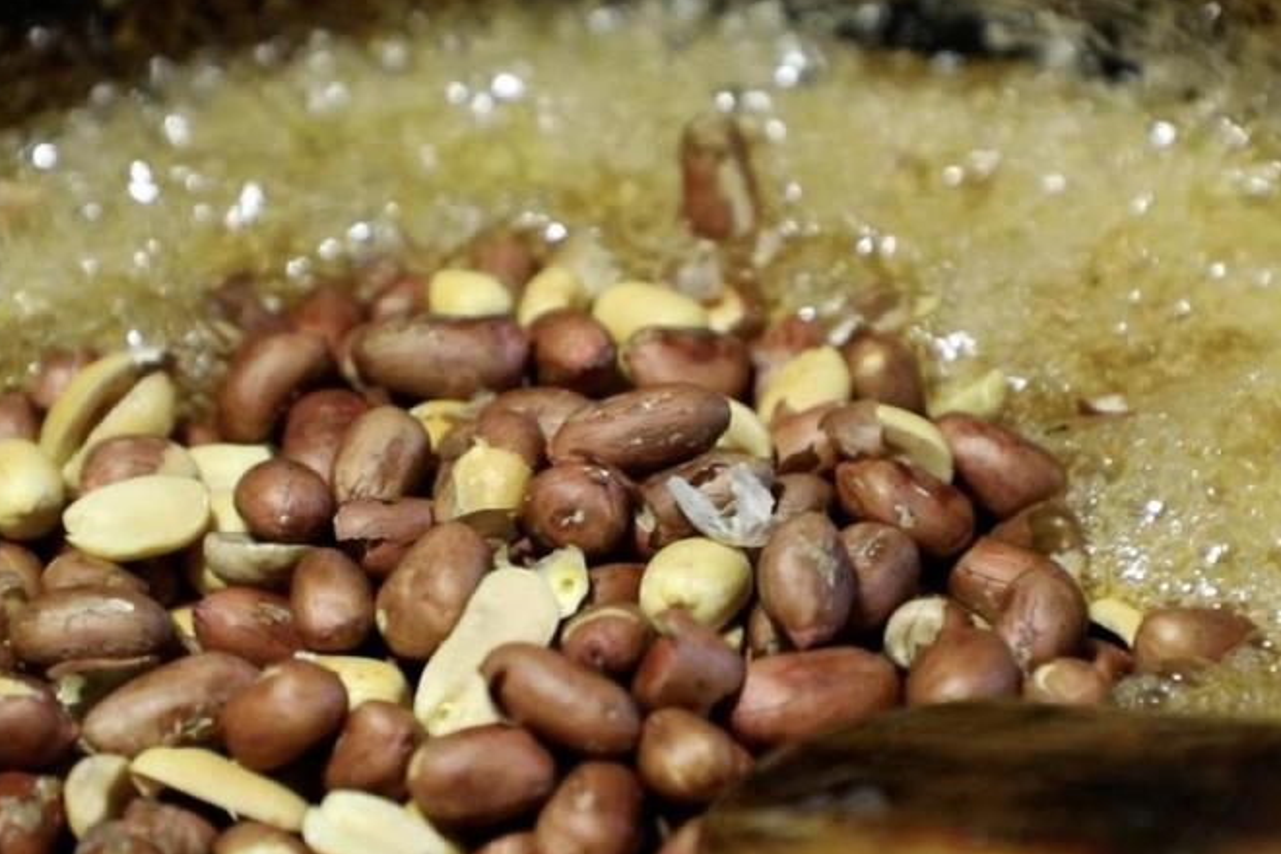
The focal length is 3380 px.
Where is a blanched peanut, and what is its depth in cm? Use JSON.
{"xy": [220, 785], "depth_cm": 28.6}
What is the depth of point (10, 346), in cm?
33.2
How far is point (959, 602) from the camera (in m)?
0.32
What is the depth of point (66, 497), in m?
0.32
